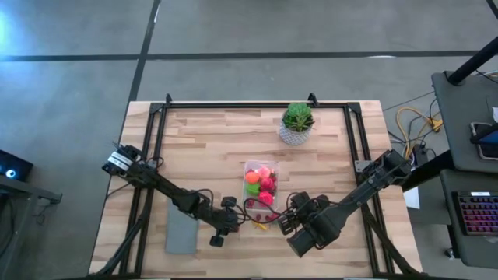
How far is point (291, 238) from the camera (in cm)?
69.2
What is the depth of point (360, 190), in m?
0.627
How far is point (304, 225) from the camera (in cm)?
68.1
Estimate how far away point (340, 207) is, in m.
0.632
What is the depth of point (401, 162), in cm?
65.7
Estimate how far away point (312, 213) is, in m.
0.741
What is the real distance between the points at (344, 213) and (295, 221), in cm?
20.4
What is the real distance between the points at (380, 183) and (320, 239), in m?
0.213
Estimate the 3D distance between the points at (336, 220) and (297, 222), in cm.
20.0
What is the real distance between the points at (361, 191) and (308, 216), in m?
0.184
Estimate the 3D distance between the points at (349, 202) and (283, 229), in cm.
24.0
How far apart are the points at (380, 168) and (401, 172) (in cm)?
7.6
